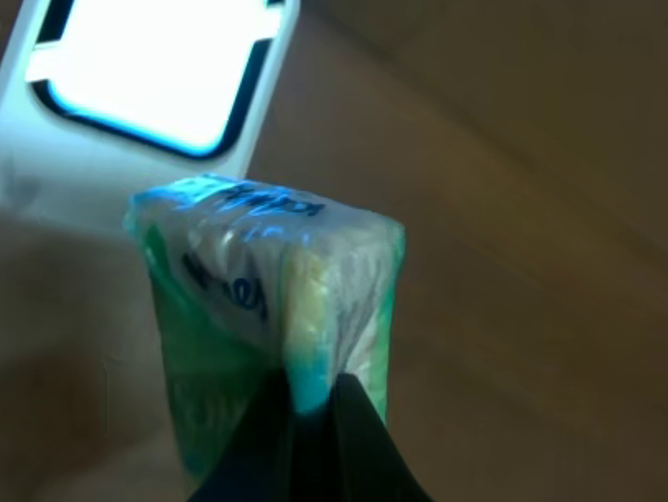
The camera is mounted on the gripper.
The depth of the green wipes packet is 9 cm.
